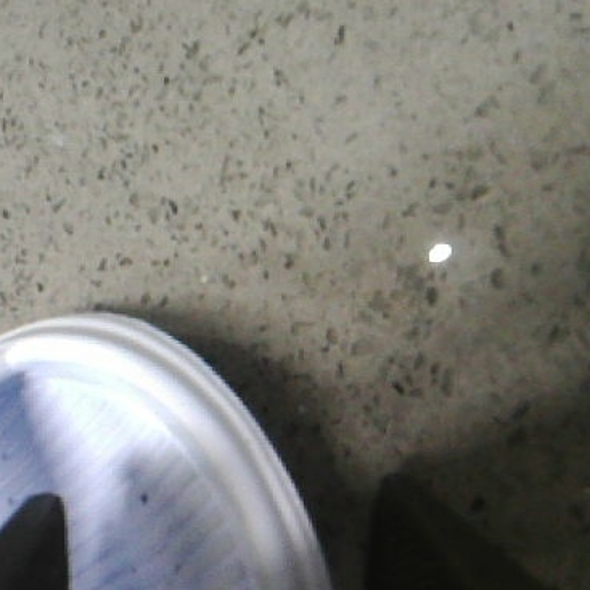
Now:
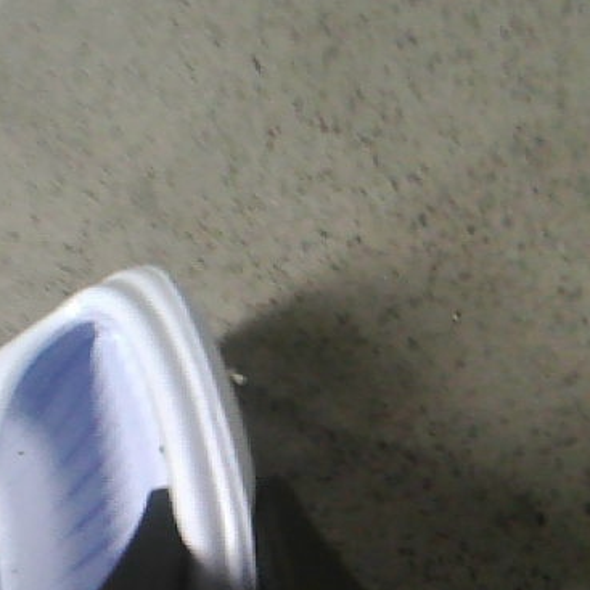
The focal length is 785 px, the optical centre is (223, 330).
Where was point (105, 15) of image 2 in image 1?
out of view
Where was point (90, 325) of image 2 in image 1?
moved
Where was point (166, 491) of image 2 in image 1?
moved
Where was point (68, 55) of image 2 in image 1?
out of view
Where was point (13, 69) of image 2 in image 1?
out of view
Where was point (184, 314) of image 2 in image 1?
moved
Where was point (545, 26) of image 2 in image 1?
out of view
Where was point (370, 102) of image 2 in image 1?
out of view
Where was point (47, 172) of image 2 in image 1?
out of view
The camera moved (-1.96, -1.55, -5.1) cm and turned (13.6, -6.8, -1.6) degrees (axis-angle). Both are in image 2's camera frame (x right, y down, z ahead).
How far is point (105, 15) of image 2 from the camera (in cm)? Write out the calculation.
Match in image 1: out of view, so can't triangulate
Depth by eye ≈ 36.5 cm
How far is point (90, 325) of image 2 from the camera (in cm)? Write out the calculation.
Match in image 1: it moved, so can't triangulate
Depth by eye ≈ 14.3 cm
